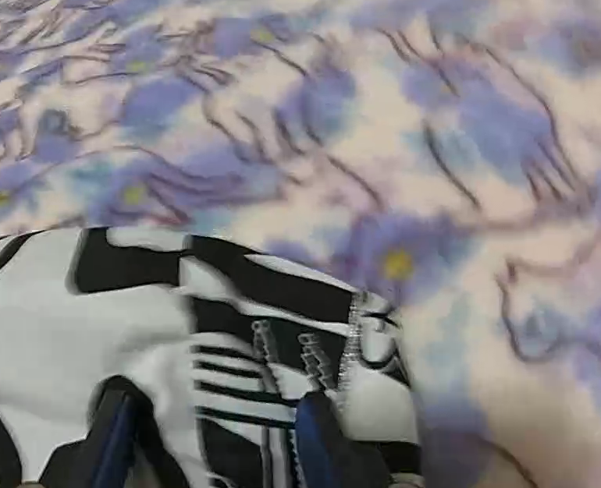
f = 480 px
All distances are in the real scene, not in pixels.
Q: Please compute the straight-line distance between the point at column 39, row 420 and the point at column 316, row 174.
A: ~14.2 centimeters
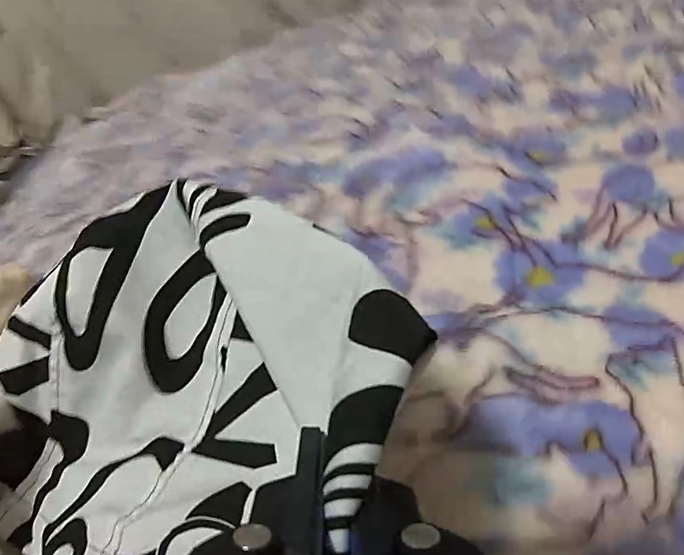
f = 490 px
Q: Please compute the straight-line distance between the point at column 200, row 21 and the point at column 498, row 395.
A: ~106.2 centimeters
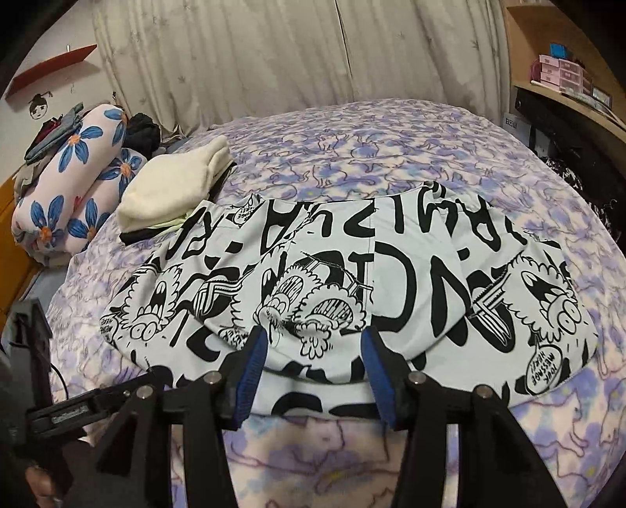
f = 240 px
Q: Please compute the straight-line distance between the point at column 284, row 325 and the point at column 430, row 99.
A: ~143.0 centimeters
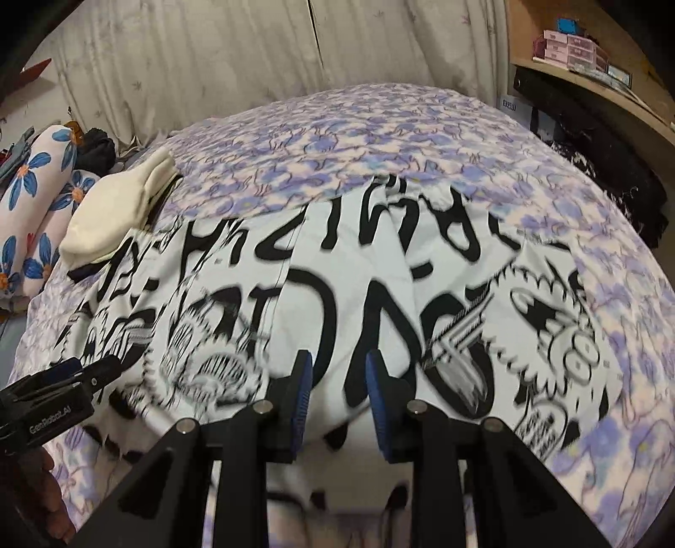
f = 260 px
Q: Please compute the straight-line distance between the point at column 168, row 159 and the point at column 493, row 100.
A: ~129.8 centimeters
